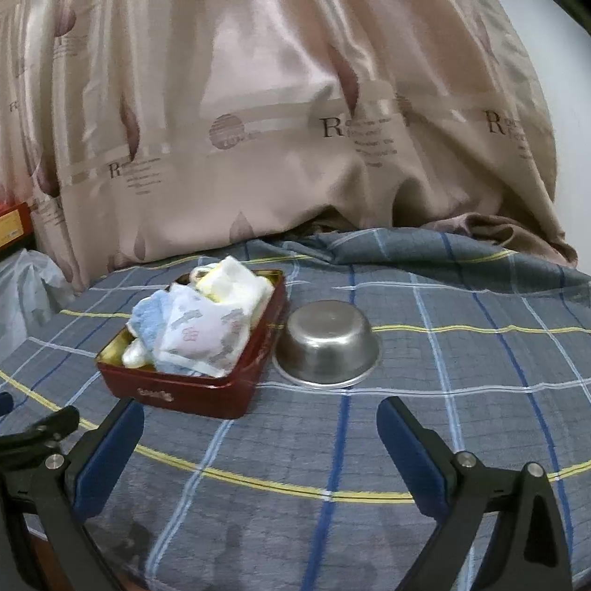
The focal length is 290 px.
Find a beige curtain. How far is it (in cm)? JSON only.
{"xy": [263, 140], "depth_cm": 49.0}
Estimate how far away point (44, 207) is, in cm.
59.0
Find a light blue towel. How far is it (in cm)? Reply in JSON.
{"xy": [146, 318], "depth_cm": 29.0}
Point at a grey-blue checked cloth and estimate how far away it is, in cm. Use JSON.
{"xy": [473, 397], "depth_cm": 21.3}
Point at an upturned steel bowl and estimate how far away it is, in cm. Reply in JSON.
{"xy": [328, 346], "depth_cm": 27.3}
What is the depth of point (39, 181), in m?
0.55
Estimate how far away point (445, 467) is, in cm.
6.2
